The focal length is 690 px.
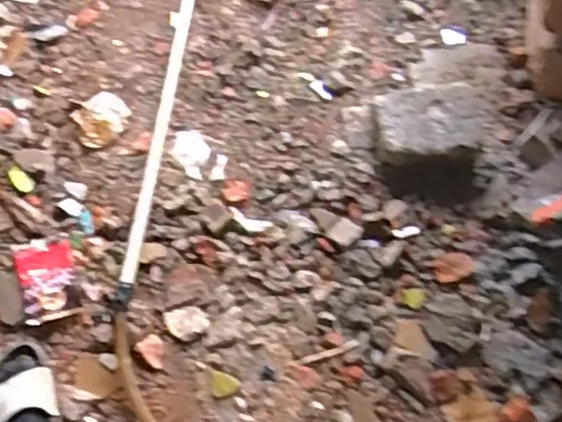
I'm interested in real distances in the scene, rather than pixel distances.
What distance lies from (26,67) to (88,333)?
623 mm

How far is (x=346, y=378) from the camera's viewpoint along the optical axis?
122.8 centimetres

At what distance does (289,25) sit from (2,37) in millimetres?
653

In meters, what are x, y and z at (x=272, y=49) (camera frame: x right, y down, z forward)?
(-0.021, -0.364, 1.549)

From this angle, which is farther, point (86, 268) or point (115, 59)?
point (115, 59)

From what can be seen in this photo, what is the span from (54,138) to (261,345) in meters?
0.61

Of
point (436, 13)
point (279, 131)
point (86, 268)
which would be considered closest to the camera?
point (86, 268)

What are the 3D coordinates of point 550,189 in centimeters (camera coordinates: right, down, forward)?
(49.1, -4.1, 127.6)

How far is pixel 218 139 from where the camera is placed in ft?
4.72

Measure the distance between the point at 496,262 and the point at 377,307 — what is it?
0.25 m

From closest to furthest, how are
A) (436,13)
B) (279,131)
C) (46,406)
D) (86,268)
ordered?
(46,406) → (86,268) → (279,131) → (436,13)

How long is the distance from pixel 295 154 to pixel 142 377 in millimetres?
526

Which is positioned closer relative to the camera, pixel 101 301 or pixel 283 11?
pixel 101 301

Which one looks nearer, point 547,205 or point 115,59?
point 547,205

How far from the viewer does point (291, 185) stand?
1379mm

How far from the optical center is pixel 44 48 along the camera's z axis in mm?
1514

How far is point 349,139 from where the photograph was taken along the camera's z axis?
1420mm

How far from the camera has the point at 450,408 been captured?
1221 mm

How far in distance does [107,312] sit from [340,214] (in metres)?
0.48

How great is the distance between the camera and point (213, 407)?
121.0 centimetres

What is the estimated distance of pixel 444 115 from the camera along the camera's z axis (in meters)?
1.36

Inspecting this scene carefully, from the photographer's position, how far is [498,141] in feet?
4.68

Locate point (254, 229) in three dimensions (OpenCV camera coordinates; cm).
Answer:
(-5.2, 3.4, 134.0)
